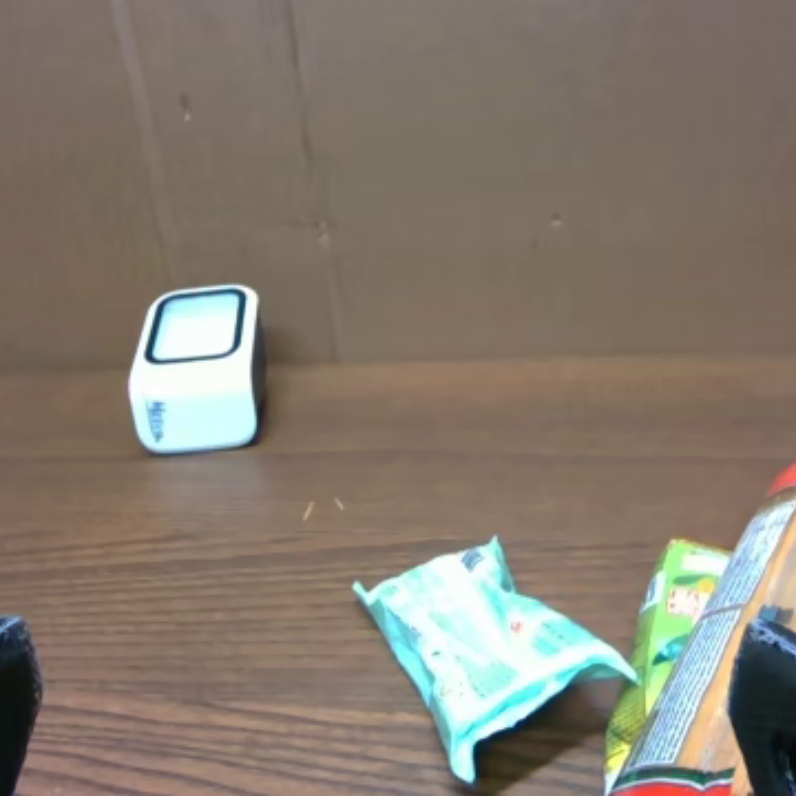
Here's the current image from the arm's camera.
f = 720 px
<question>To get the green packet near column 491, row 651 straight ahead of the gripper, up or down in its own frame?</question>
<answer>The gripper should go down.</answer>
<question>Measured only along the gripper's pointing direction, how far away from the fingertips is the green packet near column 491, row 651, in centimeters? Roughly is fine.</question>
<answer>Still 15cm.</answer>
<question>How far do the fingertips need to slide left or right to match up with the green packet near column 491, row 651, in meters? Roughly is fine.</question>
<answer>About 0.04m right.</answer>
